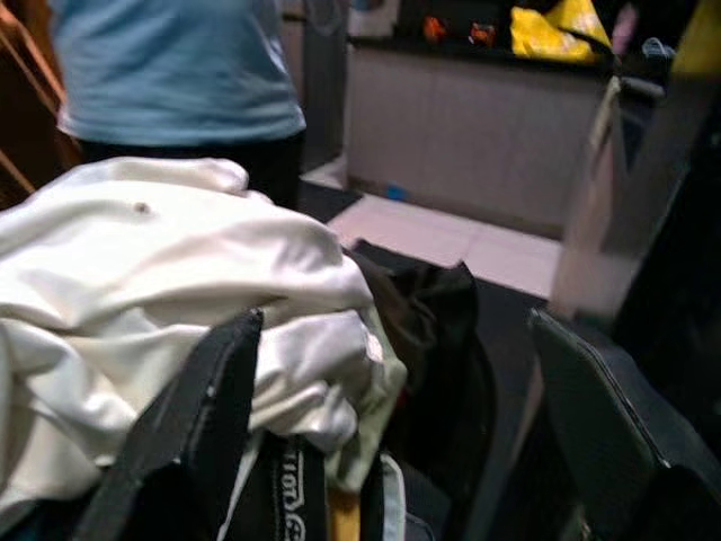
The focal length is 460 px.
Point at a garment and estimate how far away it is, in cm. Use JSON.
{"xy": [174, 73], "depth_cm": 68.2}
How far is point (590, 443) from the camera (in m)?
0.084
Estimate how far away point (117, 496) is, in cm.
6.2
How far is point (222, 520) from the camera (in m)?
0.080
